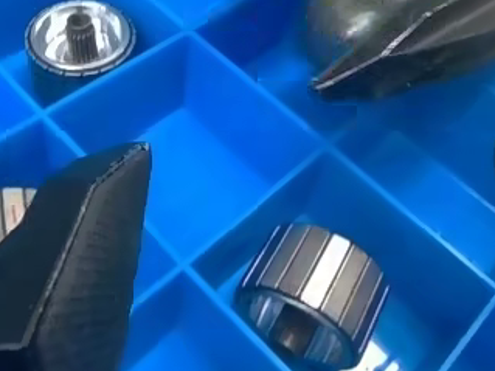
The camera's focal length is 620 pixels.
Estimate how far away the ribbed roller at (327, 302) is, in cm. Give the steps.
Physical size ≈ 3.4 cm
Endpoints: (252, 265), (374, 326)
Apparent size = √((374 - 252)² + (326 - 265)²) = 136 px
Distance from the camera = focal length × physical size / apparent size = 620 × 3.4 / 136 = 15.5 cm
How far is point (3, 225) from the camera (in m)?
0.145
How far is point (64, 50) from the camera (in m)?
0.192
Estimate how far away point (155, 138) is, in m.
0.199
